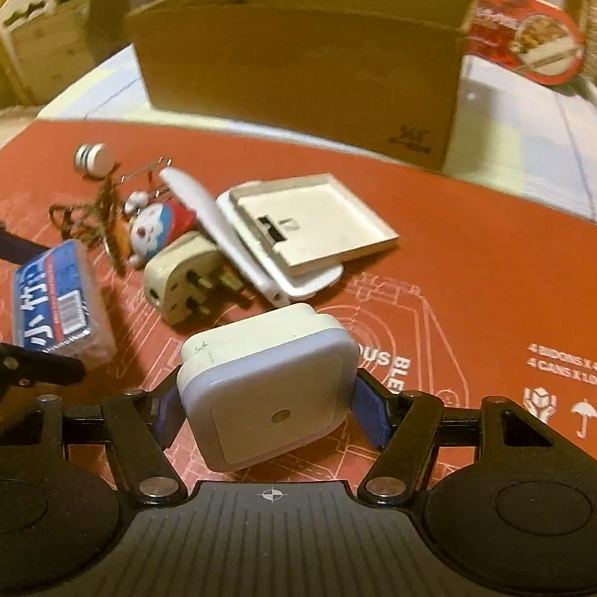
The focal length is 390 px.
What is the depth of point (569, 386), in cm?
18.1
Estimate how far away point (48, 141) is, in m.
0.420
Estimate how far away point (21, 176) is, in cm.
37.8
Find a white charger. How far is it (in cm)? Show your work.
Pixel: (265, 385)
Endpoints: (186, 413), (359, 351)
Size in pixels = √((359 - 186)² + (413 - 351)²) = 184 px
Actual size ≈ 5.3 cm
Depth = focal length × actual size / size in pixels = 390 × 5.3 / 184 = 11.2 cm
